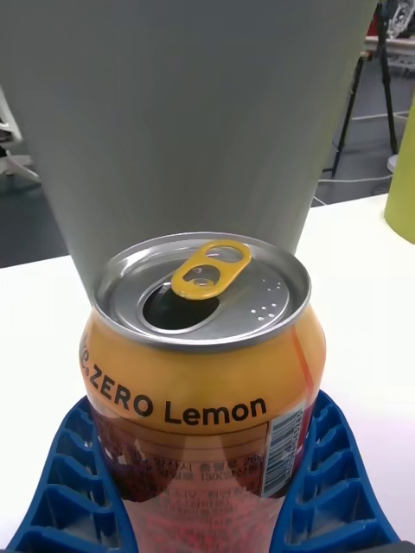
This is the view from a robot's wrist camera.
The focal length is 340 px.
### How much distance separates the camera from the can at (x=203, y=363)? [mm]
76 mm

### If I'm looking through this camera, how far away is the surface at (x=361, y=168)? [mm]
2313 mm

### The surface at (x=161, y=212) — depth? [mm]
156 mm

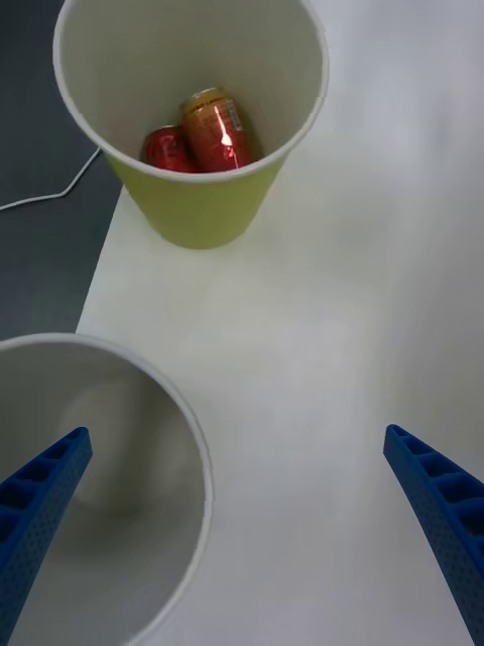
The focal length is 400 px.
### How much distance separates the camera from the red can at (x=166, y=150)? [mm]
441 mm

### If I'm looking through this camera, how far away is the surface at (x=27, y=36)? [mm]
1325 mm

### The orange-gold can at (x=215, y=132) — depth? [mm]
423 mm

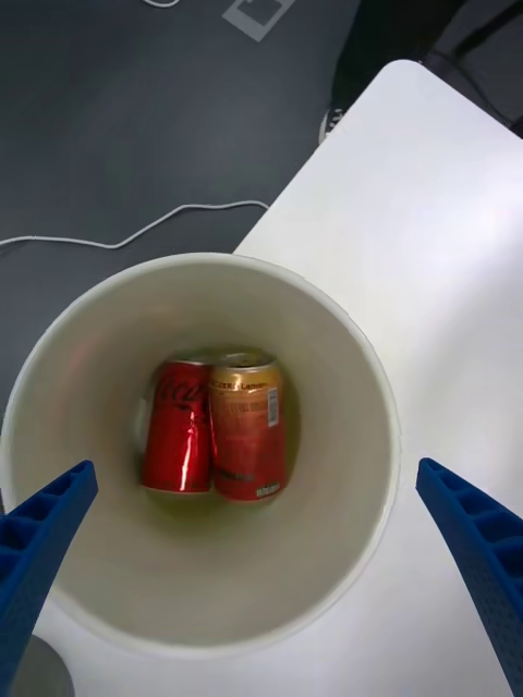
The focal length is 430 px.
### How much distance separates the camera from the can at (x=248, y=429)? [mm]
351 mm

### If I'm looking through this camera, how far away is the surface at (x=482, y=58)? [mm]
1381 mm

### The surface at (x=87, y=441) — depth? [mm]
299 mm

